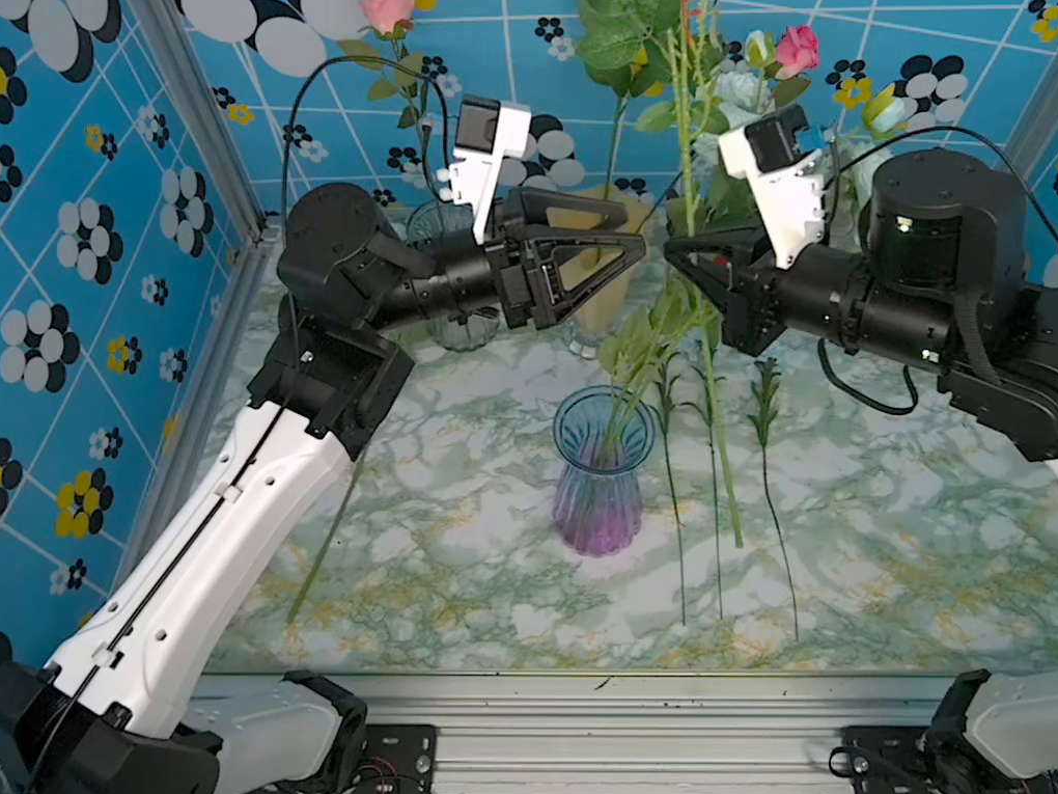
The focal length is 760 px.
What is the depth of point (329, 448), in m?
0.473
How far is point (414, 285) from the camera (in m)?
0.512
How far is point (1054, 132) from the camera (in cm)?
109.1
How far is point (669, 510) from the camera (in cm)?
92.4
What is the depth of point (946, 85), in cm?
107.4
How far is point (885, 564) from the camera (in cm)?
88.6
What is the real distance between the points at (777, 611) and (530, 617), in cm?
27.5
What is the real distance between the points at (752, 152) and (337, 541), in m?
0.697
